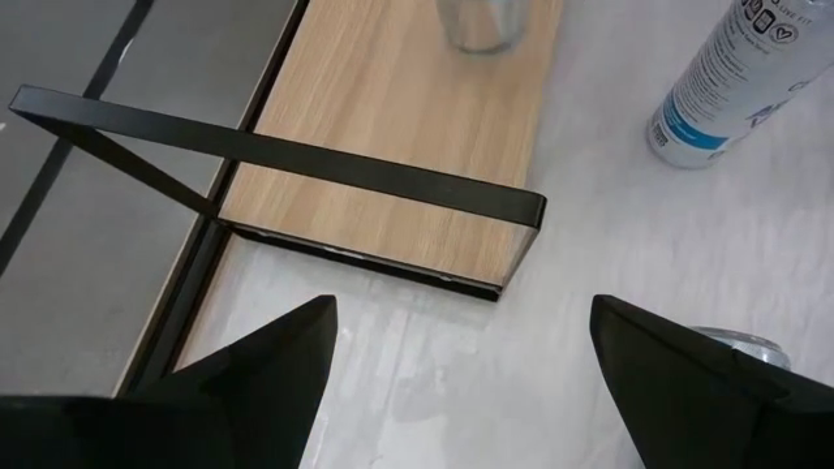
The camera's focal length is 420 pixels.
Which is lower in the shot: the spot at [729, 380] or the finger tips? The spot at [729, 380]
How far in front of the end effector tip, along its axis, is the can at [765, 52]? 12.5 cm
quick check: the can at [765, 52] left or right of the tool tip Right
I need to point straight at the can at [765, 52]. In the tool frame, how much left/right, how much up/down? 15.7 cm right; 7.1 cm up
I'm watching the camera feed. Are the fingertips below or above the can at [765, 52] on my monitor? Below
